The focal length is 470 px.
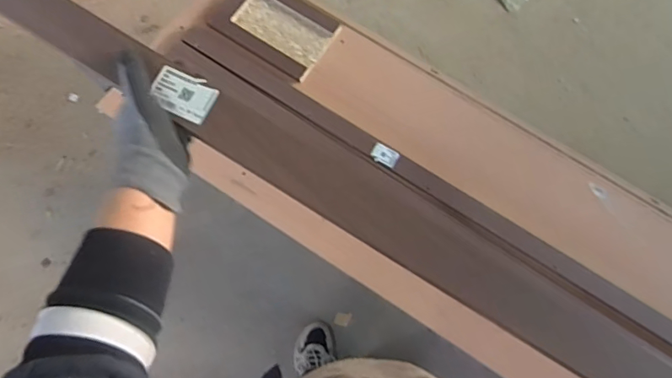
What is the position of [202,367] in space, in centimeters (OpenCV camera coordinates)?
(-35.4, 47.2, 127.1)

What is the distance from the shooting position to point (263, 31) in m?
1.233

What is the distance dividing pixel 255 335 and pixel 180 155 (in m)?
0.996

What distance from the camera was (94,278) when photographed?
36.6 centimetres

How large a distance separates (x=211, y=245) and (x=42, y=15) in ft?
3.095

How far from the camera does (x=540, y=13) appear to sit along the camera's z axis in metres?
1.499

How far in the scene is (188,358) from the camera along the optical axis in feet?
4.174

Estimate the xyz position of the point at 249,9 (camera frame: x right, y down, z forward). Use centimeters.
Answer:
(-22.9, -47.7, 124.2)

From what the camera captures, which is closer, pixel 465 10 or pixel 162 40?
pixel 162 40

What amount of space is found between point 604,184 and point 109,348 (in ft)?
3.818

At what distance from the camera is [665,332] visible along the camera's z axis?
105.7cm

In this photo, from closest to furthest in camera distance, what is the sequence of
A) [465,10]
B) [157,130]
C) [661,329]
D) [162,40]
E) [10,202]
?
[157,130] → [661,329] → [162,40] → [10,202] → [465,10]

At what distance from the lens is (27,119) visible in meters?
1.415

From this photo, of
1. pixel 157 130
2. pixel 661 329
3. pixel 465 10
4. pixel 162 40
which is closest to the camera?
pixel 157 130

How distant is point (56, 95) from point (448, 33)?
1258 mm

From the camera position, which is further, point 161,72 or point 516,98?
point 516,98

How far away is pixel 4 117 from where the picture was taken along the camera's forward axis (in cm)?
141.6

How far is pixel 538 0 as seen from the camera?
4.930 feet

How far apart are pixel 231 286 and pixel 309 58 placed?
667 mm

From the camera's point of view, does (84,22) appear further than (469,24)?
No

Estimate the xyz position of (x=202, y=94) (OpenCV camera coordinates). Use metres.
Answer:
(-0.128, -0.091, 0.450)

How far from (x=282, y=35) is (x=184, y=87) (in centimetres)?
83.4

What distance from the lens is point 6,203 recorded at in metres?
1.365
